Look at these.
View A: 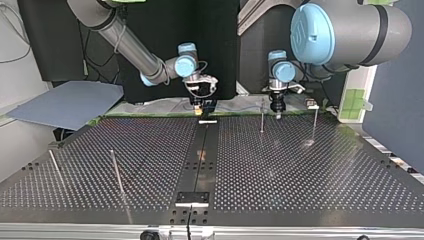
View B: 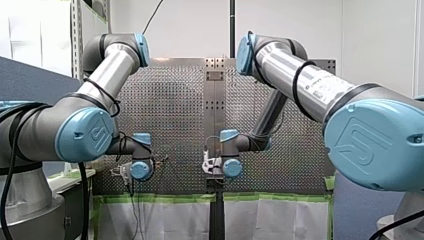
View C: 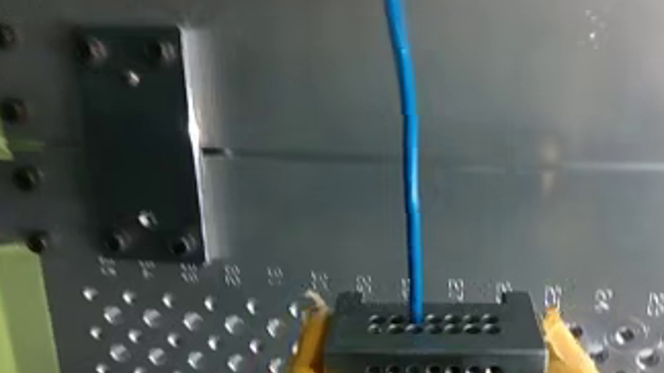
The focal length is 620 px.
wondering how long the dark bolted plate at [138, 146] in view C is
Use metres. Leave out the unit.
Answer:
0.095
